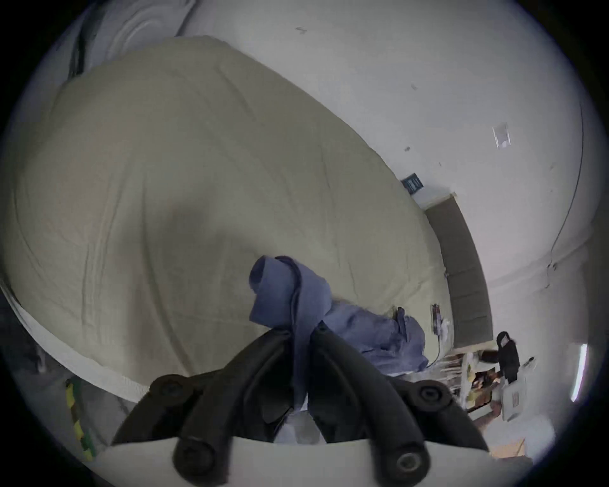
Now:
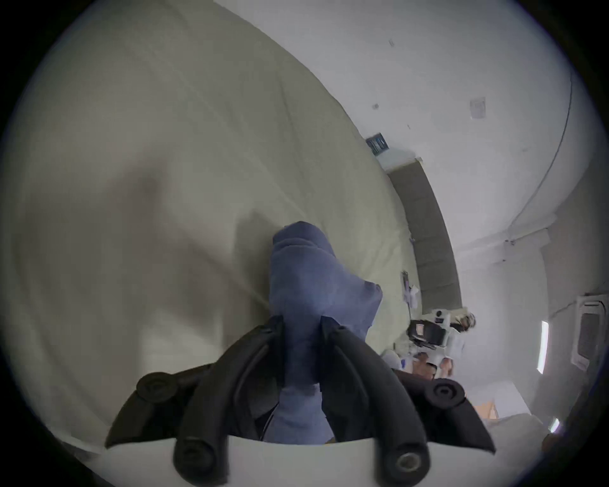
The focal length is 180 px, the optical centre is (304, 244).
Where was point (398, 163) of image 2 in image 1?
[434, 200]
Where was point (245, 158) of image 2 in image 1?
[275, 212]
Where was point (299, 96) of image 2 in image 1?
[325, 151]
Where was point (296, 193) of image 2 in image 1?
[311, 235]
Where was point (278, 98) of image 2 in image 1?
[304, 159]
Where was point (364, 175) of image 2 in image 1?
[388, 215]
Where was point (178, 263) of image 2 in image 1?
[231, 269]
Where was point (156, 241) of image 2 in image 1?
[220, 257]
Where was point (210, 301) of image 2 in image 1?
[245, 292]
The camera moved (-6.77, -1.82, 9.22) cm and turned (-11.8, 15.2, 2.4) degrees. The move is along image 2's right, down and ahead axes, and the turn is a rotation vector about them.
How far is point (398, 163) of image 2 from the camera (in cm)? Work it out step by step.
Match in image 1: (434, 200)
Lens distortion: too large to triangulate
Estimated depth ≈ 131.0 cm
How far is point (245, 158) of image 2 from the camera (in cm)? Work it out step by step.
Match in image 1: (275, 212)
Lens distortion: too large to triangulate
Estimated depth ≈ 18.0 cm
